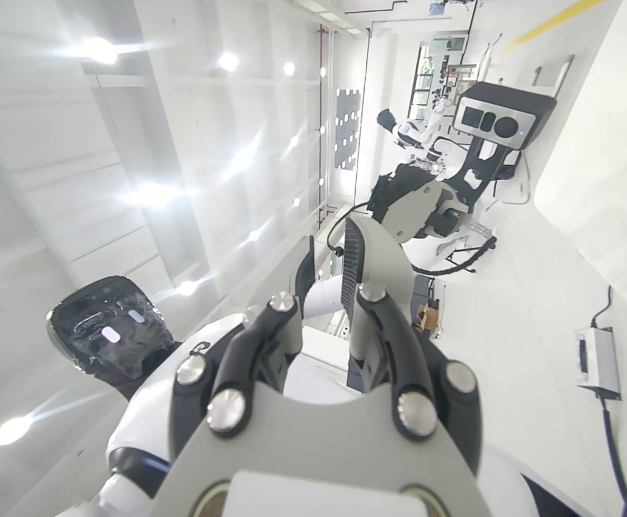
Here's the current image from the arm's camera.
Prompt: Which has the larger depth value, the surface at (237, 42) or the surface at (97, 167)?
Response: The surface at (237, 42).

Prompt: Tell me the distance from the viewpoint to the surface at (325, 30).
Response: 6.43 m.

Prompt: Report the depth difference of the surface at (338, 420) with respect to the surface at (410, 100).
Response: -6.50 m.

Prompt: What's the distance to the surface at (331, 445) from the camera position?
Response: 0.07 m.

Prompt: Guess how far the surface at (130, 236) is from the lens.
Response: 3.67 m.

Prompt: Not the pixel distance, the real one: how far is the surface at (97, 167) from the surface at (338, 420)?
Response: 4.07 m.

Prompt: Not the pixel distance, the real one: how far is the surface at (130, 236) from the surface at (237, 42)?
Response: 4.09 m.

